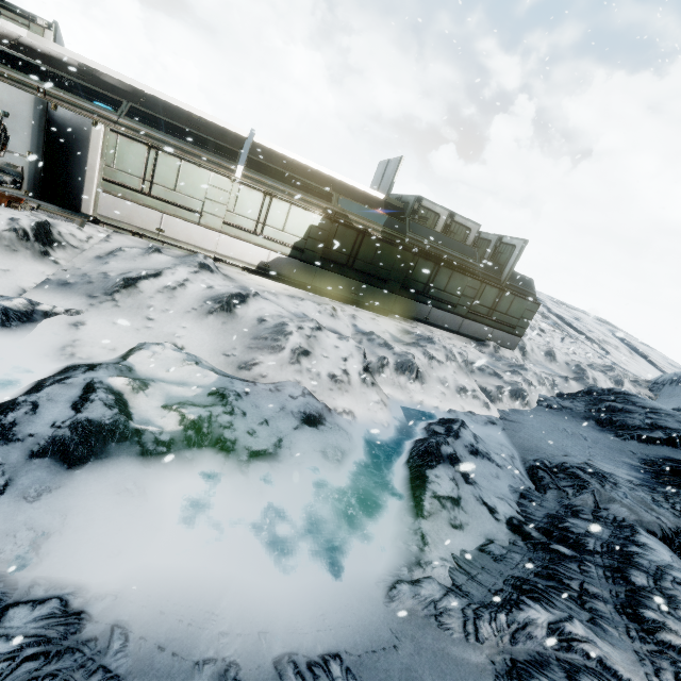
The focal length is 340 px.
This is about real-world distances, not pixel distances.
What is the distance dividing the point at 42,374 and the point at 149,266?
444cm

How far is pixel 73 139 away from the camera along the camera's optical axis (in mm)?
10016

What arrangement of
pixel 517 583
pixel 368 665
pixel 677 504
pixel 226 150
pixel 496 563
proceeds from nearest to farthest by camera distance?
pixel 368 665 < pixel 517 583 < pixel 496 563 < pixel 677 504 < pixel 226 150

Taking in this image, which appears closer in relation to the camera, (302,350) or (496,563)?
(496,563)

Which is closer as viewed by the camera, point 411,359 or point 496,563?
point 496,563

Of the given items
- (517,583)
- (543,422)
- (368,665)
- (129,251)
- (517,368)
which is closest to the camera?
(368,665)

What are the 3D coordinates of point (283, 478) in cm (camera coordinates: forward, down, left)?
(527, 213, 88)

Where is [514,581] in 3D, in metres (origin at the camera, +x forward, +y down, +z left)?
(4.39, 3.11, -2.25)

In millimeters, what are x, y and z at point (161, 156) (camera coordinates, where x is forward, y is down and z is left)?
(10539, -5681, 5549)

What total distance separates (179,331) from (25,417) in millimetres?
3759

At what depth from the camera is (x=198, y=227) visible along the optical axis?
37.8 feet

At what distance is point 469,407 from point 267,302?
690cm

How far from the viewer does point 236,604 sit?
3473mm

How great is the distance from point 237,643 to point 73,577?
166cm

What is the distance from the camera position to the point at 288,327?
866 cm

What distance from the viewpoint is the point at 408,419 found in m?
9.12

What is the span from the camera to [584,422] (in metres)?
11.5

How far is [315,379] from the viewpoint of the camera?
26.0 ft

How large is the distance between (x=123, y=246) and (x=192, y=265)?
2543 mm

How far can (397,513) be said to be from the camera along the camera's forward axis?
546 centimetres

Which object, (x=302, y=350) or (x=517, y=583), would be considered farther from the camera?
(x=302, y=350)

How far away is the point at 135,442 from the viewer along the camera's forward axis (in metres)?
4.57

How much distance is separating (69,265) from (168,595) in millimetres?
8399
